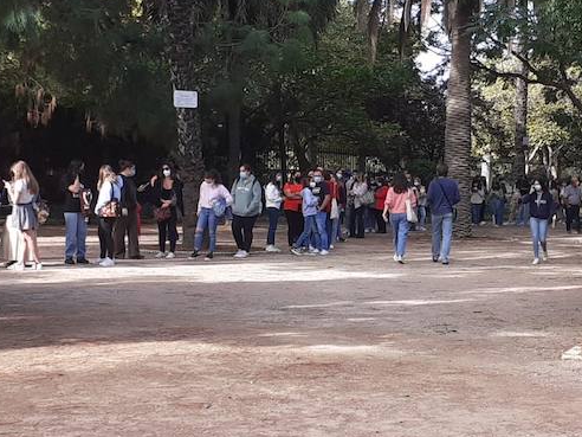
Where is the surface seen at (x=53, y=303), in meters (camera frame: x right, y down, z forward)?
(-2.55, 0.93, 14.29)

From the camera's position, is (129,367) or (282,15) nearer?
(129,367)

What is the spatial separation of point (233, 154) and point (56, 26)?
10.2 m

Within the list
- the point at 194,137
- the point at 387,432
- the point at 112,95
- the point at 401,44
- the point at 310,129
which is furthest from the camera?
the point at 310,129

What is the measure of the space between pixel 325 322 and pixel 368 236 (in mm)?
17546

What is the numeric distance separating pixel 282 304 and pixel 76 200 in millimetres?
6702

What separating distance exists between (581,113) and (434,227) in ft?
83.4

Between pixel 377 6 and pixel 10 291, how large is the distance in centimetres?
1663

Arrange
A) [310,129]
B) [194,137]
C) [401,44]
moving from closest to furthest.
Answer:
[194,137] → [401,44] → [310,129]

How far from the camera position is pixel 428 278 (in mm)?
17770

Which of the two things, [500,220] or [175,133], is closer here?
[175,133]

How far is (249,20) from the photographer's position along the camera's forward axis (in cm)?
3599

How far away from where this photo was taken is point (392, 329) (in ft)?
39.5

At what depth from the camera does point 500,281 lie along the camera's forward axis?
17591 millimetres

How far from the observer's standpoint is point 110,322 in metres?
12.5

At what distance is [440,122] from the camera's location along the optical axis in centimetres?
4264

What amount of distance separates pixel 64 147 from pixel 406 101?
36.9 feet

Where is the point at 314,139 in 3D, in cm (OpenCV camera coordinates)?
(73, -241, 3954)

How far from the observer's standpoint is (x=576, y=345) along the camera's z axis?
1109 cm

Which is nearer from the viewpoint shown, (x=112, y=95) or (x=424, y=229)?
(x=112, y=95)

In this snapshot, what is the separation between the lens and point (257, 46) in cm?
3009

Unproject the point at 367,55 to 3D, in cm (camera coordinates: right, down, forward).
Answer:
(232, -493, 3921)

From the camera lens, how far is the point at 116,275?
18.0 meters
